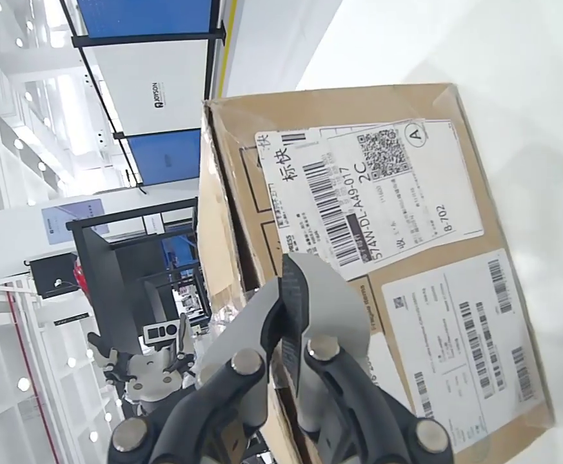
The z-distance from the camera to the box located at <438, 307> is 6 inches.
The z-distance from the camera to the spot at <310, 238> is 6 inches.
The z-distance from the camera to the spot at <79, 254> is 33 inches.
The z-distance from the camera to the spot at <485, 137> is 7 inches.
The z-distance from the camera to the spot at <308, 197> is 6 inches.
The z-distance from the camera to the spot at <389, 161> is 7 inches.
